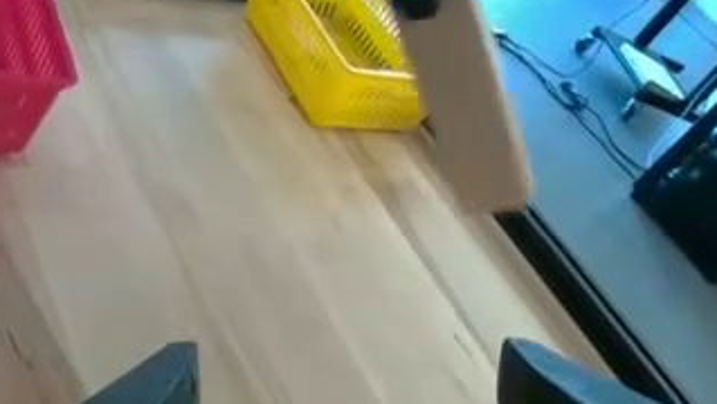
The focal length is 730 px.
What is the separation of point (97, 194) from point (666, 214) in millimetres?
2822

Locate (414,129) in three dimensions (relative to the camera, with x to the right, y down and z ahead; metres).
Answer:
(0.040, -0.054, 0.558)

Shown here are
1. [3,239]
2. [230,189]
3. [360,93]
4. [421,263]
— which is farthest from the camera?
[360,93]

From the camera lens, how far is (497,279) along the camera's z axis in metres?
0.47

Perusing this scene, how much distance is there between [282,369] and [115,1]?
29.0 centimetres

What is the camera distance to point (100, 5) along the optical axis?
0.47 m

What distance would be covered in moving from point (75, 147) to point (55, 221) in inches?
2.17

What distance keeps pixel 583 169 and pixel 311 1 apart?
2448 mm

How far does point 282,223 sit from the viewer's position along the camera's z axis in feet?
1.33

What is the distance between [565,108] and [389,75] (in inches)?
112.81

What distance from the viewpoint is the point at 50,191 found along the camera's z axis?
336 millimetres

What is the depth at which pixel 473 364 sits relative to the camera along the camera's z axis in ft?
1.32

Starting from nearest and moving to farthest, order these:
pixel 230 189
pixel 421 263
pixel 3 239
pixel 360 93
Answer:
pixel 3 239, pixel 230 189, pixel 421 263, pixel 360 93

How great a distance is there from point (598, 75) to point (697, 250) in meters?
1.18

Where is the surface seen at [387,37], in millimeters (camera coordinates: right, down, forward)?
(21, -126, 572)

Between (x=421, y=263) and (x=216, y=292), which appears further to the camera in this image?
(x=421, y=263)

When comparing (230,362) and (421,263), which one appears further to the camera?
(421,263)

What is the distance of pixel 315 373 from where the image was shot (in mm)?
341

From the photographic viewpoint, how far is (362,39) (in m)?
0.59

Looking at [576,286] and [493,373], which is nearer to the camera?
[493,373]

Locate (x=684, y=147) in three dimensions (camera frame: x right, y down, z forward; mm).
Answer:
(1198, -199, 2841)

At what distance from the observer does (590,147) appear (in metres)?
3.03

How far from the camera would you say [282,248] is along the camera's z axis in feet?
1.28
